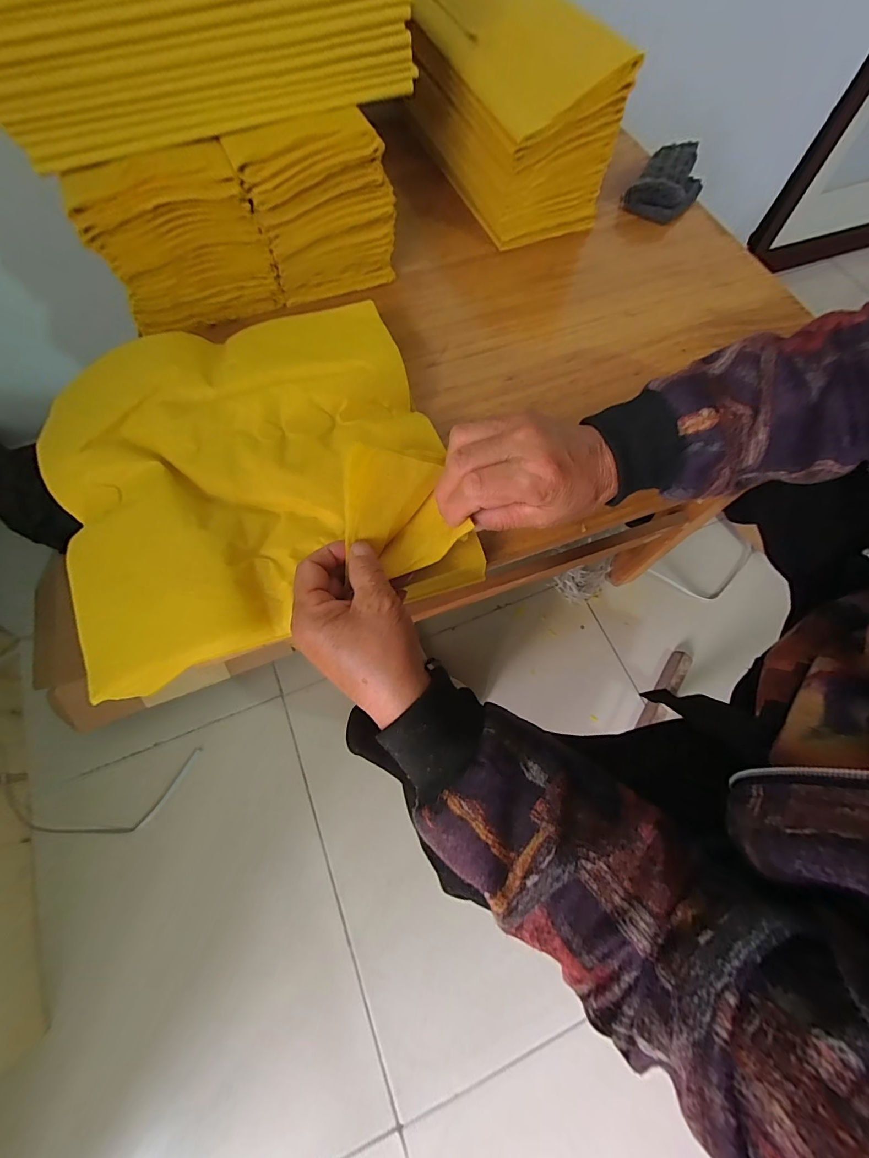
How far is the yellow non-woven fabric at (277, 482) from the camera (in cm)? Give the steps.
Edge pixels: (64, 564), (438, 434)
Actual size ≈ 30.2 cm
Size in pixels = √((438 − 64)² + (564 − 434)²) = 396 px
Focal length ≈ 410 px
Distance = focal length × actual size / size in pixels = 410 × 30.2 / 396 = 31.3 cm
